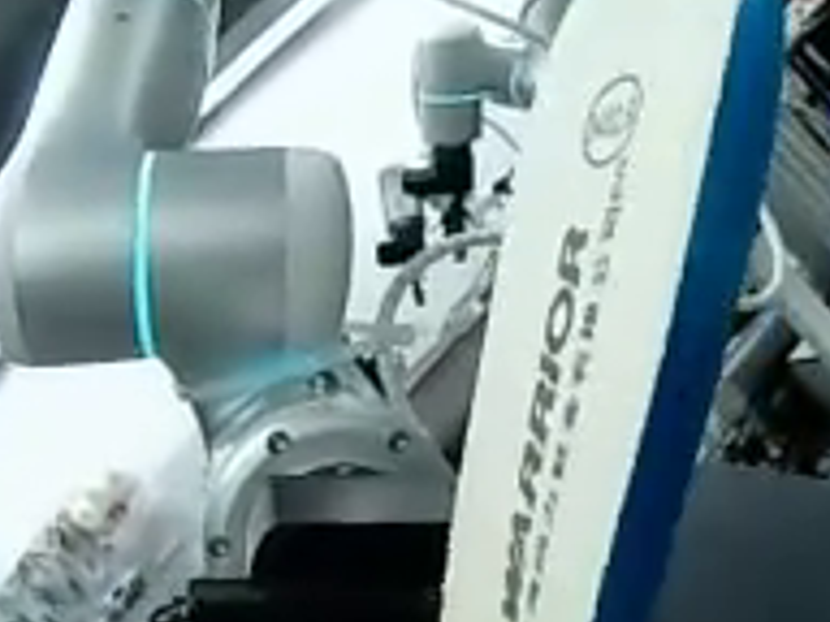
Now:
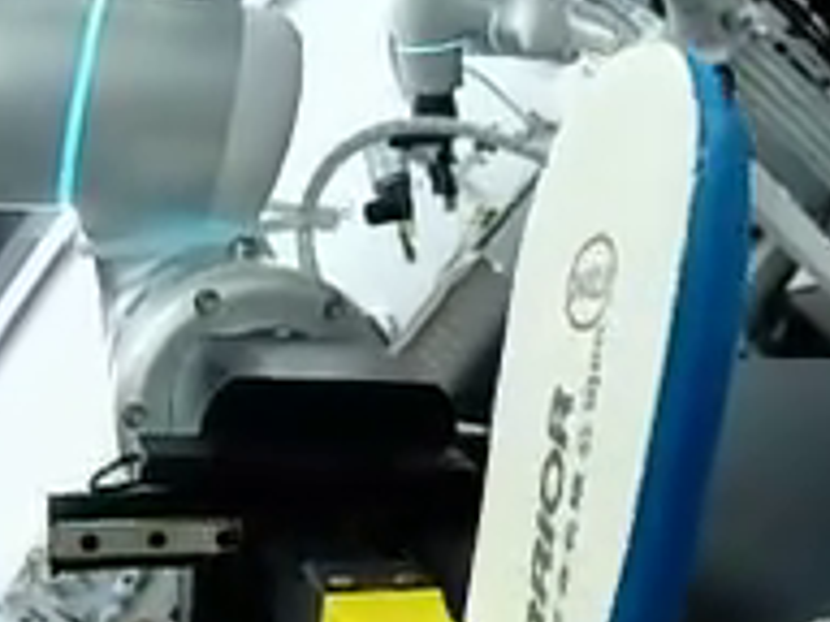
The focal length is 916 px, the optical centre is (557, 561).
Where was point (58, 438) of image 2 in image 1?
[59, 446]
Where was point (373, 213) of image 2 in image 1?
[386, 254]
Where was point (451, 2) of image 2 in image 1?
[475, 52]
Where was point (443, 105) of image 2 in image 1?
[459, 155]
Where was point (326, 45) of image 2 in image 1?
[352, 87]
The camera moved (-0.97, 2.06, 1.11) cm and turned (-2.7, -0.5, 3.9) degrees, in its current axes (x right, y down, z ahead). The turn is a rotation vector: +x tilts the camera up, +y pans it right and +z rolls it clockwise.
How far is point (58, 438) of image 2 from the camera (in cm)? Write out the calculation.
In image 1: (59, 446)
Lens distortion: too large to triangulate
Estimated depth: about 430.3 cm
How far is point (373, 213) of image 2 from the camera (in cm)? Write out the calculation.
In image 1: (386, 254)
Lens distortion: too large to triangulate
Estimated depth: about 192.9 cm
